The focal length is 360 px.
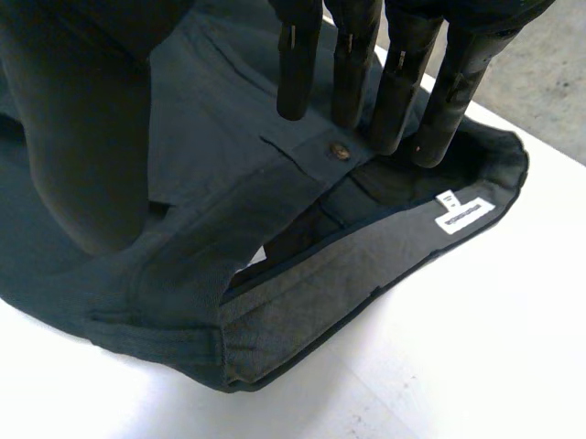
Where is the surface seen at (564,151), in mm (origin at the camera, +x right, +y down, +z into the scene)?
(408, -97, 530)

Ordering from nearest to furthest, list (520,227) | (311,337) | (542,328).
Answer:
(311,337)
(542,328)
(520,227)

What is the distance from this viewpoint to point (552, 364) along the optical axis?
0.718ft

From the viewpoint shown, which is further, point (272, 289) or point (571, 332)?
point (571, 332)

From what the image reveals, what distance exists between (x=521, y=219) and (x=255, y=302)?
285 mm

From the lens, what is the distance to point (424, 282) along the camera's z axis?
9.24 inches

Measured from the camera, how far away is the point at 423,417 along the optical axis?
0.169 metres

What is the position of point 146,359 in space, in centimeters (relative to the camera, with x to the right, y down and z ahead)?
(-6.1, 6.1, 15.1)

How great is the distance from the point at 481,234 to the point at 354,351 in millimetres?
178

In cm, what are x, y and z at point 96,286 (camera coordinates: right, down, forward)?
(-9.0, 3.3, 16.7)

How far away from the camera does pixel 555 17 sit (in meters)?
0.487

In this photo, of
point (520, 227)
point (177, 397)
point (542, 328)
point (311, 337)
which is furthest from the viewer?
point (520, 227)

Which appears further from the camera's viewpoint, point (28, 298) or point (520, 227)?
point (520, 227)

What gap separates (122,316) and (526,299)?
0.261 metres

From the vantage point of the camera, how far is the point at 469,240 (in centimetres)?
28.6

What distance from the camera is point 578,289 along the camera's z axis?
11.21 inches

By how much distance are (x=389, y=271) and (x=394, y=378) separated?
0.219 feet

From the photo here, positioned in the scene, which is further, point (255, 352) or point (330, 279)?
point (330, 279)

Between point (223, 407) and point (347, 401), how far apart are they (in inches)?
2.20

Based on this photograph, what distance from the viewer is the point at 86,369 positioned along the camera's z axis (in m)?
0.144

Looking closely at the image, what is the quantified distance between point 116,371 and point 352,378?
0.105m

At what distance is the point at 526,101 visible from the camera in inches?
21.30

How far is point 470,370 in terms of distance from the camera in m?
0.196
